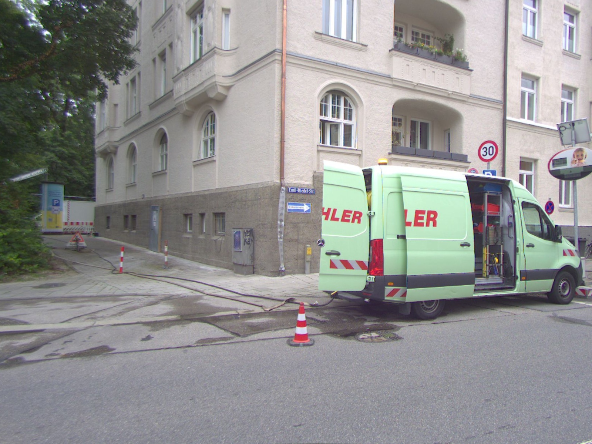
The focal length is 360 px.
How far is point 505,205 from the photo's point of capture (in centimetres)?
717

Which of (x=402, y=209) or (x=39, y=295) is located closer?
(x=402, y=209)

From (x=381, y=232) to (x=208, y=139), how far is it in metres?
11.5

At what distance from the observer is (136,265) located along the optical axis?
45.7 ft

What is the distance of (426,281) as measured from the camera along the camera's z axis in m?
5.92

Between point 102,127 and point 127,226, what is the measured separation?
7269mm

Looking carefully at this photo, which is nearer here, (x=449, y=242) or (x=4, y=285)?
(x=449, y=242)

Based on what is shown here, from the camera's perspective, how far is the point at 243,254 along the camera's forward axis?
1166cm

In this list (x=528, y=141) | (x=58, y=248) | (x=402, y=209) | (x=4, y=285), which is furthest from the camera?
(x=58, y=248)

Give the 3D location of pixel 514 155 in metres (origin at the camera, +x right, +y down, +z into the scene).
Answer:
(9.51, -2.78, 15.32)

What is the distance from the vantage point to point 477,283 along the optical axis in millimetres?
6860

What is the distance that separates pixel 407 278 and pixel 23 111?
49.5ft

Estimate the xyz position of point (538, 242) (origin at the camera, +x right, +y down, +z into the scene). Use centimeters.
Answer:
(499, 41, 718)

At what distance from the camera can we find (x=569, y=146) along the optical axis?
8931mm

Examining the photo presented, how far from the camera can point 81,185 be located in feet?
153

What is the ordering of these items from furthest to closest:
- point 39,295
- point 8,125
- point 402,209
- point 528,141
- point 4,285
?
point 528,141 > point 8,125 > point 4,285 > point 39,295 > point 402,209

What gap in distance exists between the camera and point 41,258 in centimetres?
1353

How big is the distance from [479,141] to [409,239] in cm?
577

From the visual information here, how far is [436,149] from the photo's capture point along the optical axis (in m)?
13.4

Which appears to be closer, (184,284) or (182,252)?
(184,284)

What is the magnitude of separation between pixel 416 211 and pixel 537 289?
3.60 metres

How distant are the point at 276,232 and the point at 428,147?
8.29 metres

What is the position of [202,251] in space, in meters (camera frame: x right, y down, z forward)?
(-3.66, 1.12, 14.68)
